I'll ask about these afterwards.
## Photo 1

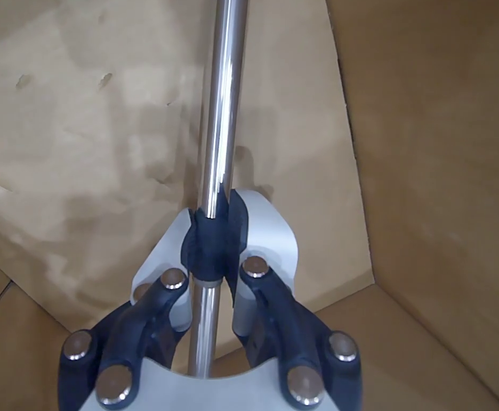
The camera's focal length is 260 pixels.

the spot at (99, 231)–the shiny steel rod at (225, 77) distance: 10.4 cm
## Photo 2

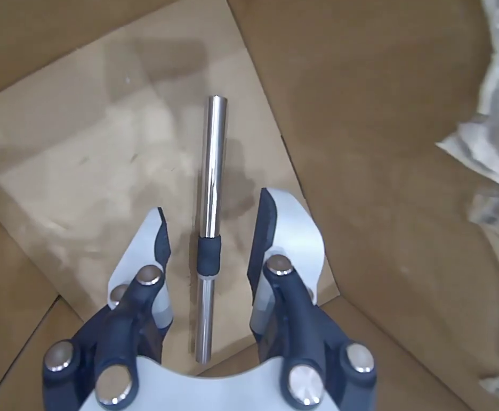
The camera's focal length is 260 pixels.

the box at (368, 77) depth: 10.1 cm
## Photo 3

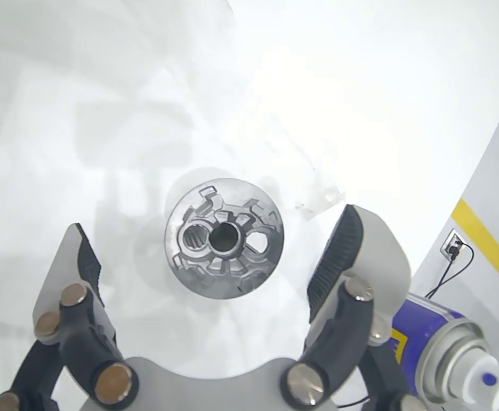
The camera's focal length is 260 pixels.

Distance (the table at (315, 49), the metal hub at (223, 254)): 15.9 cm
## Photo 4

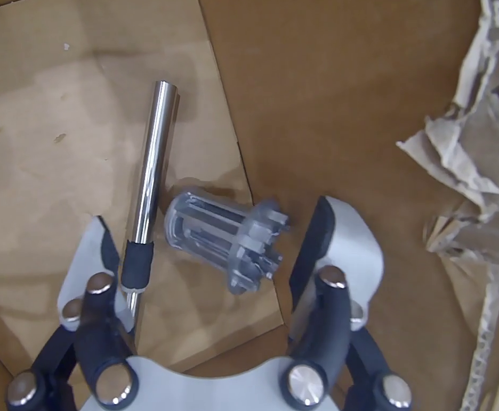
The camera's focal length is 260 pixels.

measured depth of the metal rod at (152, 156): 15.0 cm
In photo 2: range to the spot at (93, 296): 19.5 cm
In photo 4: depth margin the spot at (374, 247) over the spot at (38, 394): 3.0 cm
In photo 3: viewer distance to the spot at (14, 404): 5.6 cm
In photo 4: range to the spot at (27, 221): 14.4 cm
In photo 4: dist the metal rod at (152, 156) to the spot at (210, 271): 10.0 cm
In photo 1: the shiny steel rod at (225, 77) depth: 10.1 cm
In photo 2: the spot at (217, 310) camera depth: 23.2 cm
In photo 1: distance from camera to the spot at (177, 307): 8.1 cm
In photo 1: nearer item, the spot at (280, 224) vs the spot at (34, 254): the spot at (280, 224)
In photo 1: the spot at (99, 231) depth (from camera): 13.4 cm
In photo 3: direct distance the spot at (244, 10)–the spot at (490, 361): 22.6 cm
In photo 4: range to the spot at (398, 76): 7.0 cm
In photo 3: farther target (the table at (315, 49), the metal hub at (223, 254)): the table
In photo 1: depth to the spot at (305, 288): 20.0 cm
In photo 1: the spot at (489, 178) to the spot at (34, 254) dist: 20.4 cm
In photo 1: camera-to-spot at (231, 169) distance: 11.4 cm
